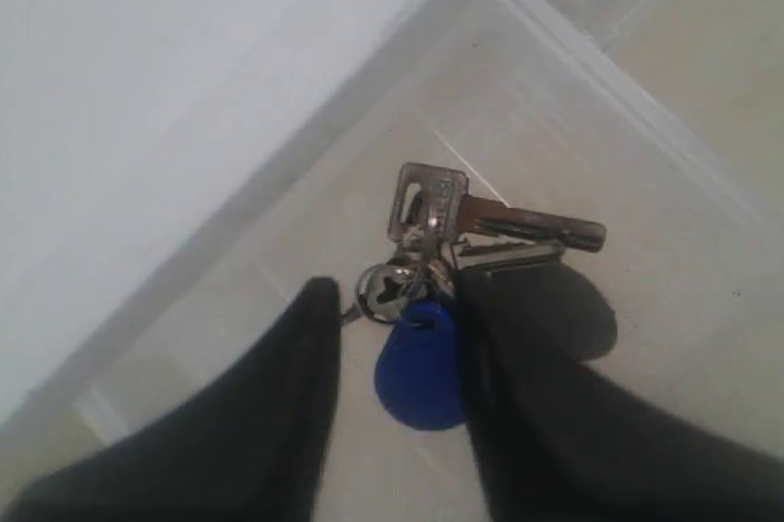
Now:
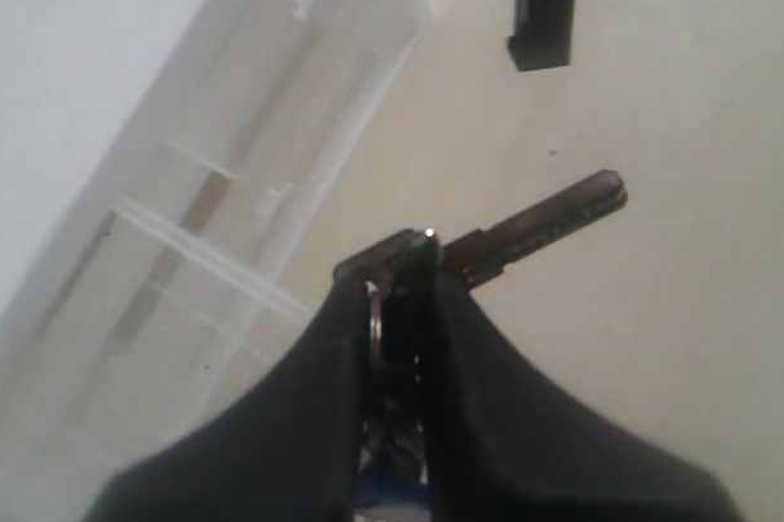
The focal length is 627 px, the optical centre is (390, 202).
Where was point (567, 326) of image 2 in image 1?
out of view
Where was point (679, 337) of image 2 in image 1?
out of view
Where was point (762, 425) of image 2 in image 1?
out of view
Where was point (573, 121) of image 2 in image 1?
out of view
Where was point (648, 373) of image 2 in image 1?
out of view
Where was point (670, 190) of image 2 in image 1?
out of view
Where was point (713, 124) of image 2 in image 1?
out of view
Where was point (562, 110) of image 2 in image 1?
out of view
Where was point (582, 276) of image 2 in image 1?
out of view
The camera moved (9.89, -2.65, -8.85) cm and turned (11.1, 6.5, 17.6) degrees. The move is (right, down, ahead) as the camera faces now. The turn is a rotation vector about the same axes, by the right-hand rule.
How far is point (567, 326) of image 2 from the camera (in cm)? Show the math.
Match in image 1: out of view, so can't triangulate
Depth ~ 39.1 cm
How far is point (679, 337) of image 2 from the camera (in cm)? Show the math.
Match in image 1: out of view, so can't triangulate
Depth ~ 37.4 cm
